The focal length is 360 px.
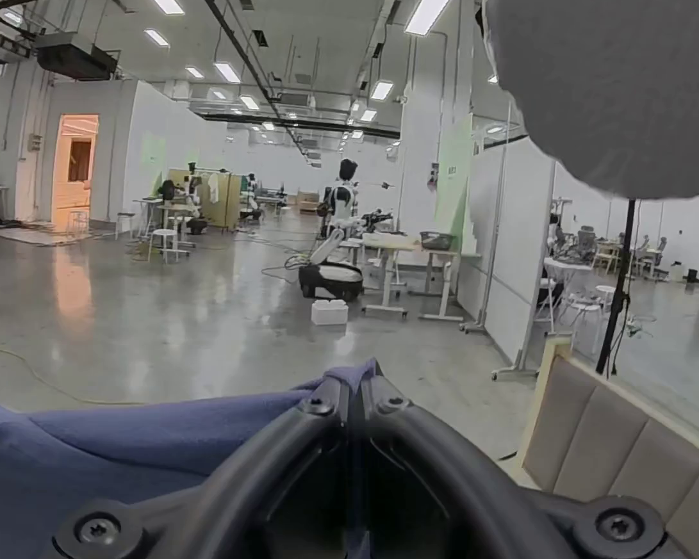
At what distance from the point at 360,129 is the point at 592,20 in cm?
625.7

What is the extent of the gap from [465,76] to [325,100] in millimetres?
3040

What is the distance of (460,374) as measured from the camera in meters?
2.460

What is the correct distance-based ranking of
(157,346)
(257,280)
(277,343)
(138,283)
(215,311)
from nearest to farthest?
1. (157,346)
2. (277,343)
3. (215,311)
4. (138,283)
5. (257,280)

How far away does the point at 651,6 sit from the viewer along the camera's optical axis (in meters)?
0.382

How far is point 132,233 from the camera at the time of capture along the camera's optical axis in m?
5.811

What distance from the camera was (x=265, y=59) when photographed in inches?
257.58

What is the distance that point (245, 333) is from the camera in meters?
2.886

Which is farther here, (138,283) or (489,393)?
(138,283)

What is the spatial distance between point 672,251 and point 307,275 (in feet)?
24.978

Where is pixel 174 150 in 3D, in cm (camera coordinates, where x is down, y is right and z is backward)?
(-242.0, -348.4, -633.6)

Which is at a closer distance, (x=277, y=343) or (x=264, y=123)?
(x=277, y=343)

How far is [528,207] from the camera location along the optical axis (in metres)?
2.390

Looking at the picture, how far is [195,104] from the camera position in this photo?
20.843ft

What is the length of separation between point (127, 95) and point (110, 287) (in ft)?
13.319

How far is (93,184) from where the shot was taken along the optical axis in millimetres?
5436

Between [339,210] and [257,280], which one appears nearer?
[339,210]

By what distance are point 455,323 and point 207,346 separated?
2280 mm

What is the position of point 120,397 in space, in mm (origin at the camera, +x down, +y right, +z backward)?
(701, -1268, -1733)

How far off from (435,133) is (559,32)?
5071mm

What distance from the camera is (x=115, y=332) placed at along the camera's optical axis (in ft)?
8.146

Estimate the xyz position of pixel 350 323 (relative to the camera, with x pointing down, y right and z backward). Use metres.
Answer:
(0.404, 0.004, -3.363)

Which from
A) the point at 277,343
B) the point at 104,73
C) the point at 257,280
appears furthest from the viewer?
the point at 104,73
